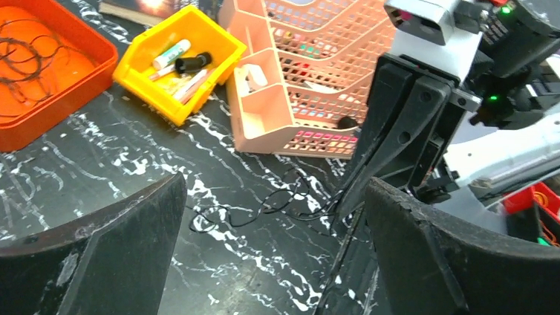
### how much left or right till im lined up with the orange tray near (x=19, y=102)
32.3 centimetres to the left

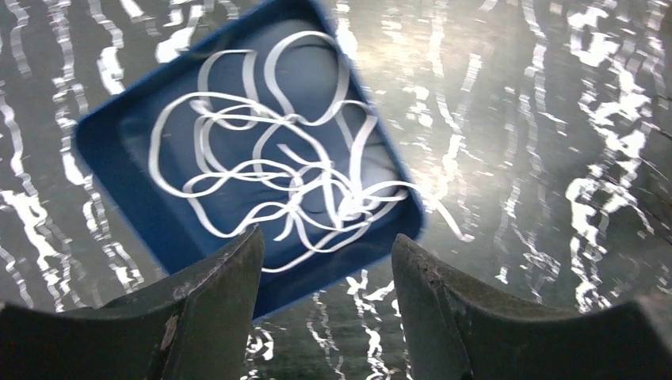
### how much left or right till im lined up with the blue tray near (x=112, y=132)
16.5 centimetres to the left

